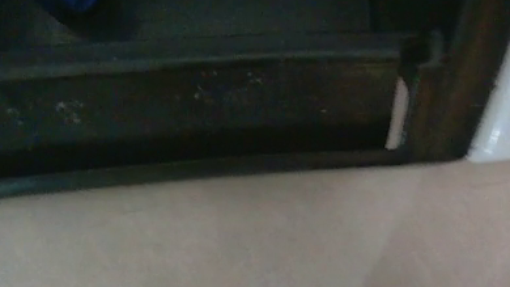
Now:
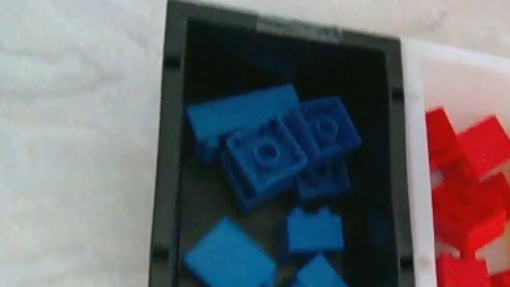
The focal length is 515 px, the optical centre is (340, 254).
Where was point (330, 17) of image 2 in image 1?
out of view
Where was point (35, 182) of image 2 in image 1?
out of view
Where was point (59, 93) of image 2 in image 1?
out of view
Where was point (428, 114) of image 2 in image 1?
out of view
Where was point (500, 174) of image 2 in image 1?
out of view
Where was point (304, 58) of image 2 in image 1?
out of view
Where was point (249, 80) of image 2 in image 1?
out of view
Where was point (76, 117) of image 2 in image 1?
out of view
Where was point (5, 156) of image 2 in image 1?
out of view
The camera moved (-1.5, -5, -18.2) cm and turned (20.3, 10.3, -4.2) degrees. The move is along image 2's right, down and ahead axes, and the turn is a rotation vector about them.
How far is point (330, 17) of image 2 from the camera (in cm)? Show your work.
In image 1: out of view, so can't triangulate
Depth ≈ 35.6 cm
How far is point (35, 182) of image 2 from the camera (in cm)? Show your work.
In image 1: out of view, so can't triangulate
Depth ≈ 27.6 cm
